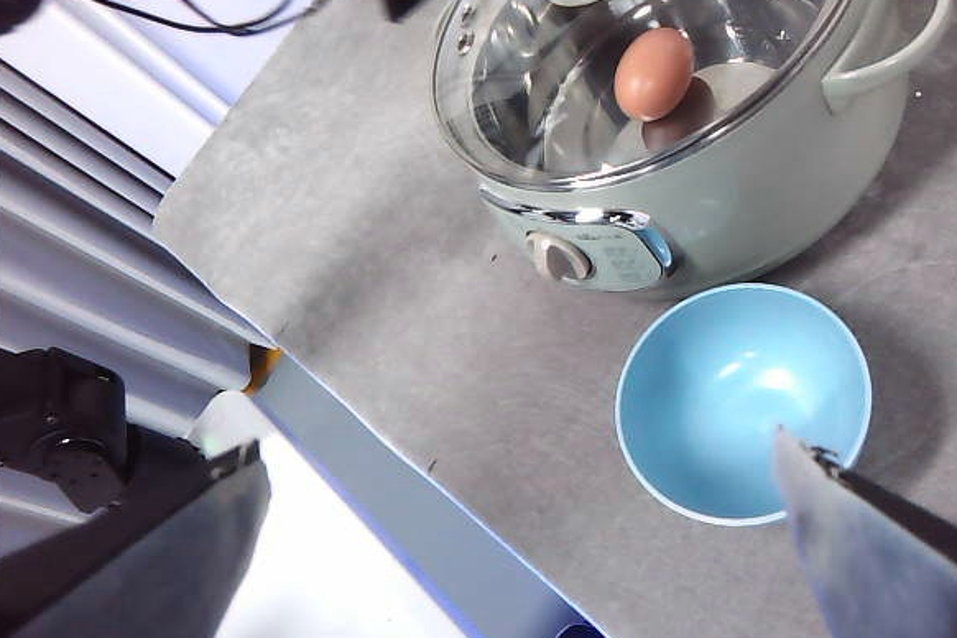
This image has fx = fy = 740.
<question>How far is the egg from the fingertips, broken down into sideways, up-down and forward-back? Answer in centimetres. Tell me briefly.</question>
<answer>7.4 centimetres to the right, 4.9 centimetres up and 33.3 centimetres forward.</answer>
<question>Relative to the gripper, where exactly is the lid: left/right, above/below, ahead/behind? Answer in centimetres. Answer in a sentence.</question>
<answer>I'd say 7.0 centimetres to the right, 6.6 centimetres up and 34.6 centimetres forward.</answer>
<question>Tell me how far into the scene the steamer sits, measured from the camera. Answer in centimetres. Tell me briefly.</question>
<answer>About 32.8 centimetres.</answer>
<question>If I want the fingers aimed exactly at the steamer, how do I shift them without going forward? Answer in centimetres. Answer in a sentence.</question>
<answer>The move is 8.2 centimetres to the right and 2.0 centimetres up.</answer>
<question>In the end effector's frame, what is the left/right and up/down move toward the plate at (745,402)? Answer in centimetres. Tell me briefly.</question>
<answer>It's 11.6 centimetres to the right and 11.3 centimetres down.</answer>
